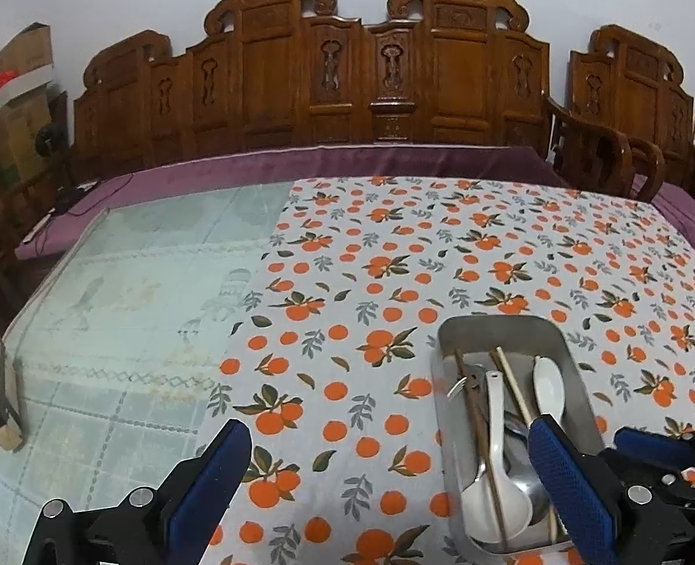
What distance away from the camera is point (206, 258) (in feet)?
1.726

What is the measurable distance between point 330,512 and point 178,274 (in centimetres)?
40.8

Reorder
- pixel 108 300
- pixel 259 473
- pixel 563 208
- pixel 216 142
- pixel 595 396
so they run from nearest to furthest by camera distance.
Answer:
pixel 259 473 → pixel 595 396 → pixel 108 300 → pixel 563 208 → pixel 216 142

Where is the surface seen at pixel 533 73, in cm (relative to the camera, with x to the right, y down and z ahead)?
(66.5, -82.3, 105.7)

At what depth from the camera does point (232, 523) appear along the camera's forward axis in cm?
22.7

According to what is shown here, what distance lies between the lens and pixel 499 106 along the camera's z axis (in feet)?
3.726

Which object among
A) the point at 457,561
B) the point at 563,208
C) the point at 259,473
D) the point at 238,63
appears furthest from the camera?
the point at 238,63

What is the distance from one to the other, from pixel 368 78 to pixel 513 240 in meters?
0.965

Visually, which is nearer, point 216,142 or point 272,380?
point 272,380

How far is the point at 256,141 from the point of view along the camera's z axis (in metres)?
1.284

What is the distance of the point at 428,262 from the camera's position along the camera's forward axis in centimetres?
46.9

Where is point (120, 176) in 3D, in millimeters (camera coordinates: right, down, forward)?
(-1056, -513, 1367)

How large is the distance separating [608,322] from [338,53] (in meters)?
1.237

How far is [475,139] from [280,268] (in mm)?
1043

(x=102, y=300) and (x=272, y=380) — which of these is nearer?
(x=272, y=380)

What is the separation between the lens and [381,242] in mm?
512

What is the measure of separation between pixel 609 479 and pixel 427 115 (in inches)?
52.16

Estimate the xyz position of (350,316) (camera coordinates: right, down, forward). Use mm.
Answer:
(3, 38, 398)

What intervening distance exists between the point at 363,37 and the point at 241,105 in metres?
0.519

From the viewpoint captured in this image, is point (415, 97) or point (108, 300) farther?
point (415, 97)

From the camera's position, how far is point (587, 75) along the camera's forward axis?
39.91 inches

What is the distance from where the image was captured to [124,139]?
1311mm

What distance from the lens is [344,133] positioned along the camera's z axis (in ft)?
4.088
